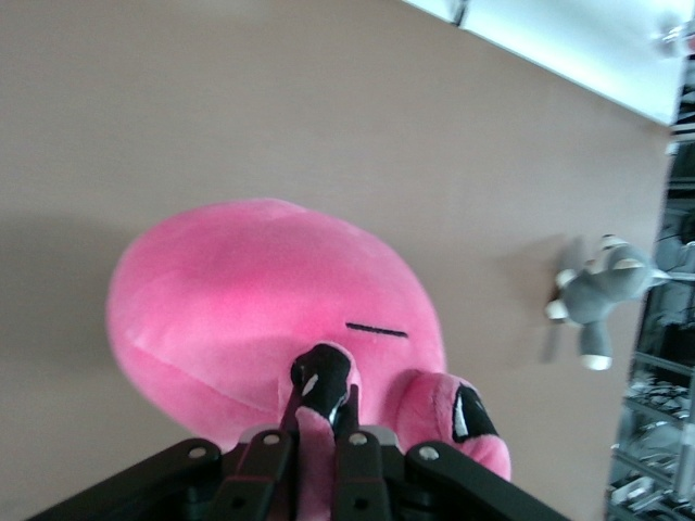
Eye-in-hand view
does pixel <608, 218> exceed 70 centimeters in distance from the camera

yes

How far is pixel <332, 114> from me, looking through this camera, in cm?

57.9 centimeters

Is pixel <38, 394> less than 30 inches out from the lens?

yes

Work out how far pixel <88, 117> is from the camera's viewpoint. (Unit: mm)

437 millimeters

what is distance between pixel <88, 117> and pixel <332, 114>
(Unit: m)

0.292 meters

